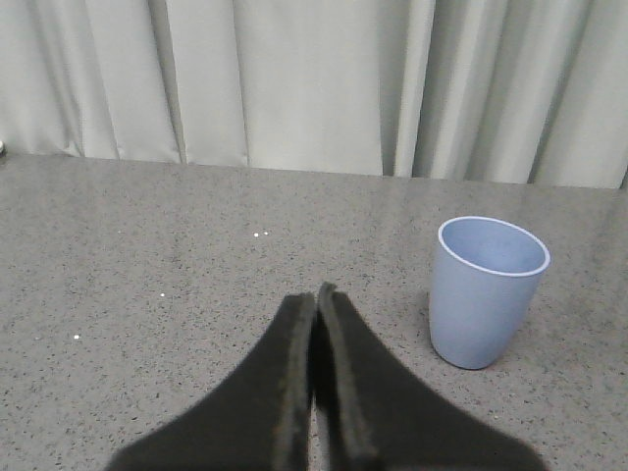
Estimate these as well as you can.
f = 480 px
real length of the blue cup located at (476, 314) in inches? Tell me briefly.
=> About 4.7 inches.
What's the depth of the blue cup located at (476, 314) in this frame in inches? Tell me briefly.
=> Estimated at 13.7 inches.
